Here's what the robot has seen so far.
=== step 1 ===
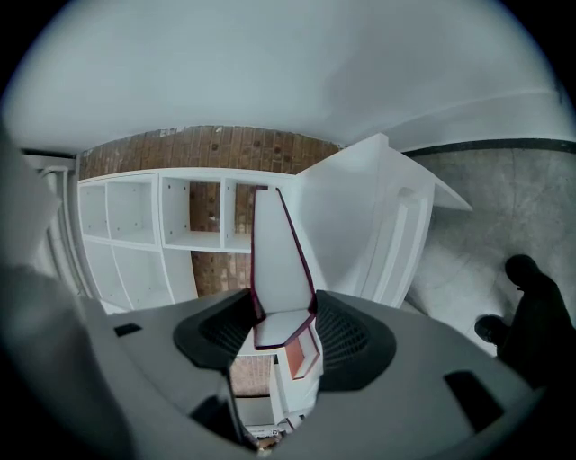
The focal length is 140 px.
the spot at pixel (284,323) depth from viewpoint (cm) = 9.4
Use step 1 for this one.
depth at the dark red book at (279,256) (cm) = 10.8
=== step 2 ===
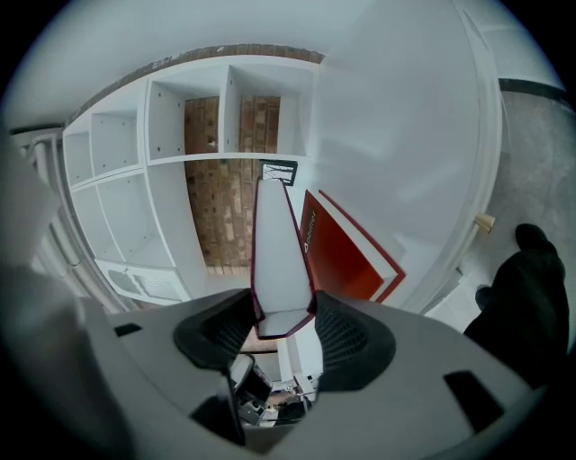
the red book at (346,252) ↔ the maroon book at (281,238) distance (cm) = 8.6
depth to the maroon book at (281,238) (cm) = 11.8
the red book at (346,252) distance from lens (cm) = 15.2
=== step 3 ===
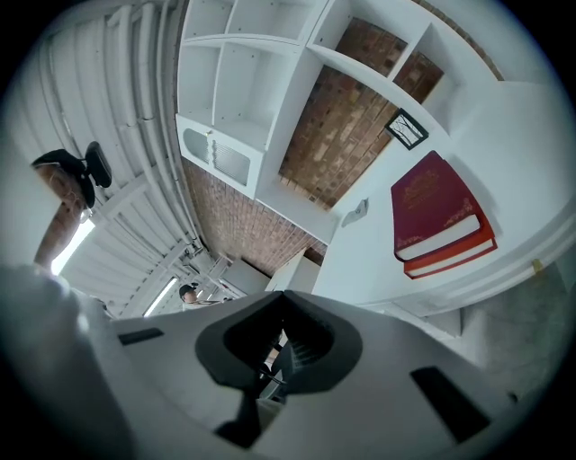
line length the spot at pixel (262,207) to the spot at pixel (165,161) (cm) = 127.5
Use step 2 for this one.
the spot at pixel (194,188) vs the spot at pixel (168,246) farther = spot at pixel (194,188)
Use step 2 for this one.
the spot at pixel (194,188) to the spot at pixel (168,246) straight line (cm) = 34.1
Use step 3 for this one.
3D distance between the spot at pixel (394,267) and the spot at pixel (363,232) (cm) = 24.7
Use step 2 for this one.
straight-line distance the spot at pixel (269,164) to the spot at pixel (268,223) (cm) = 46.0
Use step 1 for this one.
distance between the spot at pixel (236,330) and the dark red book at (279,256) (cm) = 6.2
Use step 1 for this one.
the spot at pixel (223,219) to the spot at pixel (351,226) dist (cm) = 41.7
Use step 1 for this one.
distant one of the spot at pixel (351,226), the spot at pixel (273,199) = spot at pixel (351,226)
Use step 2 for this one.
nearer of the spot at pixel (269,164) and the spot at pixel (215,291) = spot at pixel (269,164)
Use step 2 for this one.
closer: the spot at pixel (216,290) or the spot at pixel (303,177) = spot at pixel (303,177)
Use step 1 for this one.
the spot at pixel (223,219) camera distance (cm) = 45.5
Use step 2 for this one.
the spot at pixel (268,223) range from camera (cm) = 12.6
